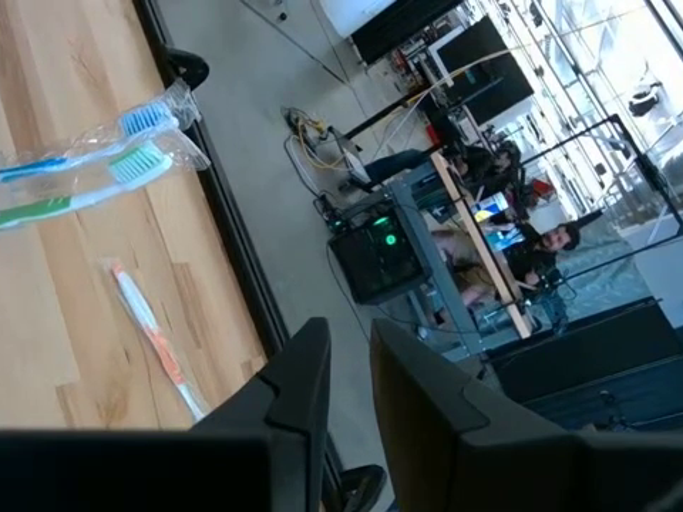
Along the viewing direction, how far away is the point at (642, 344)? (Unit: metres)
3.412 m

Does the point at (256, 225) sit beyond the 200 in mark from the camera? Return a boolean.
false

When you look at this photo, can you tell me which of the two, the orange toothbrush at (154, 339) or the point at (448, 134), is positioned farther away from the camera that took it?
the point at (448, 134)

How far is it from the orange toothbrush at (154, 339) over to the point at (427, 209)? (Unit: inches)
107.6 in

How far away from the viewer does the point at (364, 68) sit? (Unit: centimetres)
455.5 cm

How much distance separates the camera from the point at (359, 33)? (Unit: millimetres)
4126 mm

